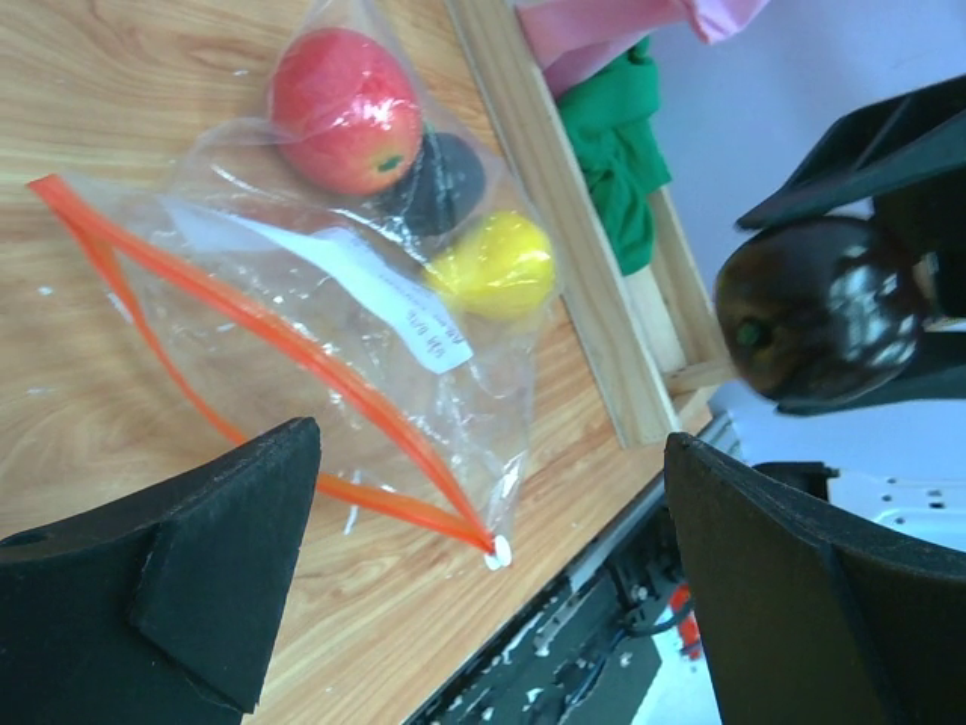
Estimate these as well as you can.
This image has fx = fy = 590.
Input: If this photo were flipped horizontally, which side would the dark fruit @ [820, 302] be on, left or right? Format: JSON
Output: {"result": "left"}
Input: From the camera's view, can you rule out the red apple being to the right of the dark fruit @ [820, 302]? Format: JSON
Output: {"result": "yes"}
